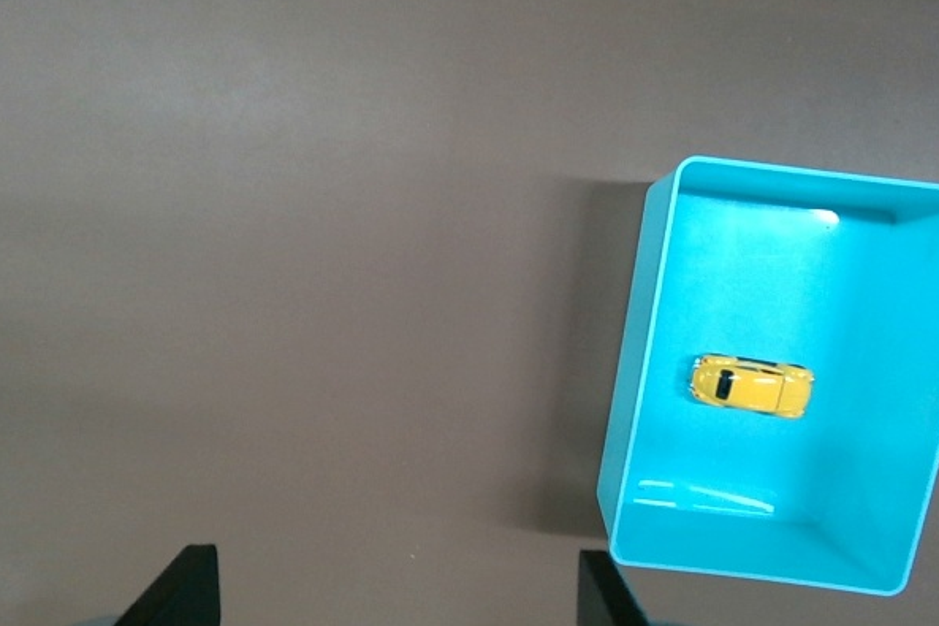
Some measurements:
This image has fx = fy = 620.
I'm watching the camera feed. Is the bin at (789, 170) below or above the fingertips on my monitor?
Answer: Above.
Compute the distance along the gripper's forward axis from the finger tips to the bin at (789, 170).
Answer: 0.289 m.
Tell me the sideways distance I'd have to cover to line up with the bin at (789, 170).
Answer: Right 0.261 m.
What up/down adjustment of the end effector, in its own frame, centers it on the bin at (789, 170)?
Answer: Up 0.149 m.
